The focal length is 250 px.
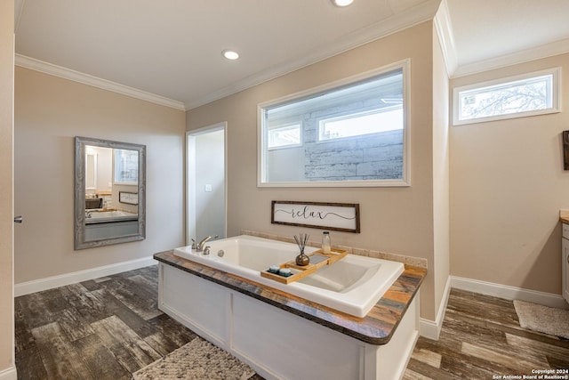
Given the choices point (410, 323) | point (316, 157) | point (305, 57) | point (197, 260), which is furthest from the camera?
point (316, 157)

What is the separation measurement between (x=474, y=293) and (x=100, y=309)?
3.85 metres

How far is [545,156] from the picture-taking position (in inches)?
94.7

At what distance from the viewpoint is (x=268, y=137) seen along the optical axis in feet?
10.3

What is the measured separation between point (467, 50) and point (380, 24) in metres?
1.09

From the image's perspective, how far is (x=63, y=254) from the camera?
9.60 ft

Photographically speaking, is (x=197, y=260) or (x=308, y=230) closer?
(x=197, y=260)

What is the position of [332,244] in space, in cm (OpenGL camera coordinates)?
(46, -53, -243)

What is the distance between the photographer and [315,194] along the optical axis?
2.58 m

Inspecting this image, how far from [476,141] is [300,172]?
195cm

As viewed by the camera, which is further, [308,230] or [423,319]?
[308,230]

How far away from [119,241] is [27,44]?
7.57 ft

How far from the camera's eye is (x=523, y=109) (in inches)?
98.9

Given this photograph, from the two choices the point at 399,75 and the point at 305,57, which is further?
the point at 305,57

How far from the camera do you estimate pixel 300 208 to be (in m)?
2.68

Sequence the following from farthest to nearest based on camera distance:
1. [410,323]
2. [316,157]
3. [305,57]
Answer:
[316,157] → [305,57] → [410,323]

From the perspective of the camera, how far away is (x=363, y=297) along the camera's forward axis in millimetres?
1365

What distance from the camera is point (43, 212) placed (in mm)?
2762

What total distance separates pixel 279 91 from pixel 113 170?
2426 mm

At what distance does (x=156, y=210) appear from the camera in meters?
3.77

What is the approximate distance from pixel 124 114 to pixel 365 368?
3890 mm

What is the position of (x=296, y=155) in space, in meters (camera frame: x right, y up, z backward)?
(0.16, 0.46, -3.31)

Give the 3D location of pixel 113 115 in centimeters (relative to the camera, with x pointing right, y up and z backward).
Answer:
(-227, 99, -331)
